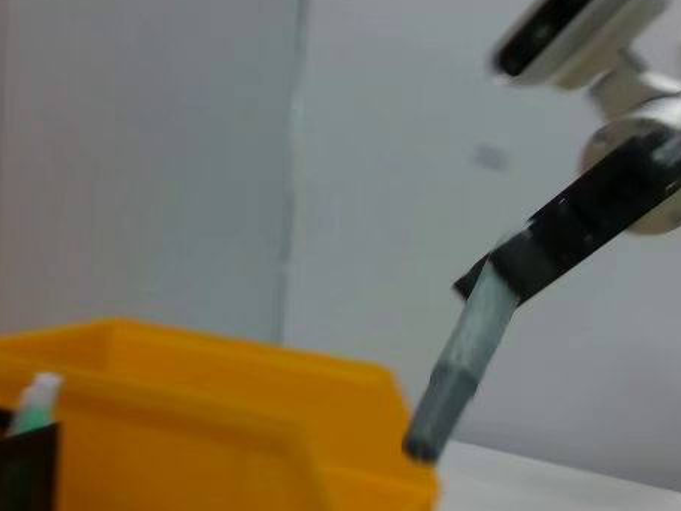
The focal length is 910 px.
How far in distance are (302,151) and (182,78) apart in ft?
0.707

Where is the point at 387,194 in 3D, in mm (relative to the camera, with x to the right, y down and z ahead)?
(46, -59, 886)

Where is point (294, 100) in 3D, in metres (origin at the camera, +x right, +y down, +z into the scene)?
(-0.045, -0.155, 0.906)

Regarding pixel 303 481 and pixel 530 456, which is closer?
pixel 303 481

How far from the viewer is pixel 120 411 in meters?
0.406

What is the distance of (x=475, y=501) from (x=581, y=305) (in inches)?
9.28

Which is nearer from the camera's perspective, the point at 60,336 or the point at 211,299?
the point at 60,336

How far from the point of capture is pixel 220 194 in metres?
0.794

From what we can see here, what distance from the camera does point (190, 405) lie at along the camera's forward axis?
0.390m

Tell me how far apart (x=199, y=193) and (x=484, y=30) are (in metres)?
0.307

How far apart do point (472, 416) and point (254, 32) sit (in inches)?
16.13

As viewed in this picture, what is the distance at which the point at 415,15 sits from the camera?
2.845ft

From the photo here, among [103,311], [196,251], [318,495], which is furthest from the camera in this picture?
[196,251]

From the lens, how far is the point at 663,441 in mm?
813

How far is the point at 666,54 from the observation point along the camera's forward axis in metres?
0.801

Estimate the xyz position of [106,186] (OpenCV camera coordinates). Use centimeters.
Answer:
(-16.7, -5.0, 64.3)

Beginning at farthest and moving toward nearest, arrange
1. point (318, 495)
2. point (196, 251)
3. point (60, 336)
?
point (196, 251) > point (60, 336) > point (318, 495)

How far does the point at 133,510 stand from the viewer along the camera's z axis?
0.409 metres

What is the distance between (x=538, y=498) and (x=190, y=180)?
371 millimetres

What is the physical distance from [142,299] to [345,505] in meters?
0.275

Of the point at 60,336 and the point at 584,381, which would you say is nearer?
the point at 60,336

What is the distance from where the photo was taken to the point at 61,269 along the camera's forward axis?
23.95 inches

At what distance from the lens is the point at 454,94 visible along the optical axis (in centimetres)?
86.0
